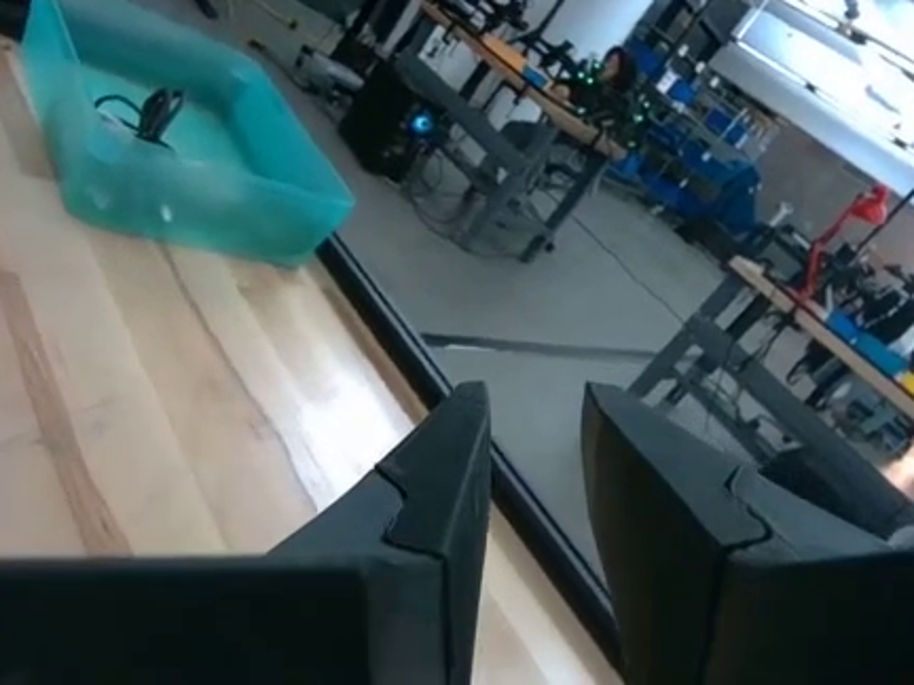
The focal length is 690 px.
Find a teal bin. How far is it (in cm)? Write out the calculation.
Location: (235, 191)
Edge pixels: (25, 74), (343, 218)
Apparent span = √((343 − 25)² + (218 − 74)²) = 349 px
Actual span ≈ 24.4 cm
Distance = focal length × actual span / apparent span = 690 × 24.4 / 349 = 48.2 cm
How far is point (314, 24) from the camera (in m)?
4.570
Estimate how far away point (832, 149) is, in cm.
453.3
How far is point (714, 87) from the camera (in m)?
4.839
